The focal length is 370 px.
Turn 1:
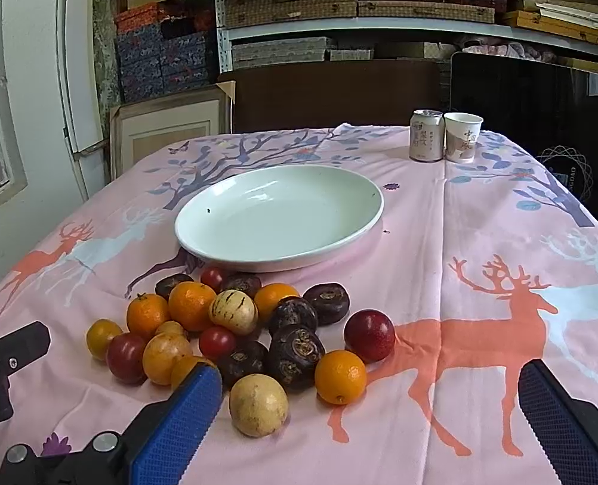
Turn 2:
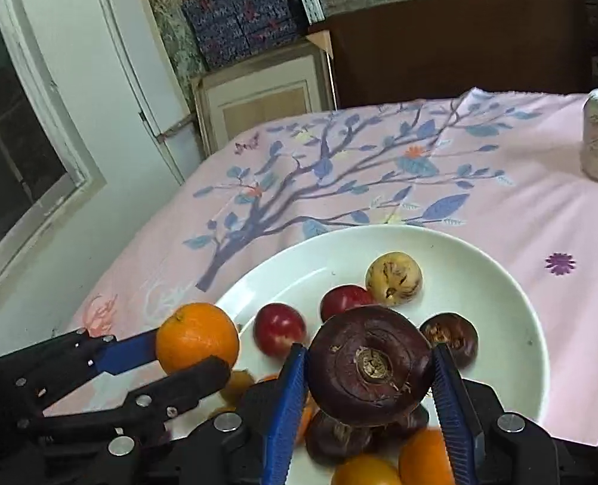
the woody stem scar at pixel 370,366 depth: 106 mm
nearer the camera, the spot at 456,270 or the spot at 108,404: the spot at 456,270
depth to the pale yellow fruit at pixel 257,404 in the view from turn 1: 205 mm
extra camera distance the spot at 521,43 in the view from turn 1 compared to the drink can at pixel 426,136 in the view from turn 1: 544 mm
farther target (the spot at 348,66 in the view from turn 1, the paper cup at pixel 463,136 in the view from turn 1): the spot at 348,66 in the view from turn 1
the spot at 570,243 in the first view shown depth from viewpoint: 349 mm
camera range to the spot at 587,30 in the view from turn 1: 932 mm
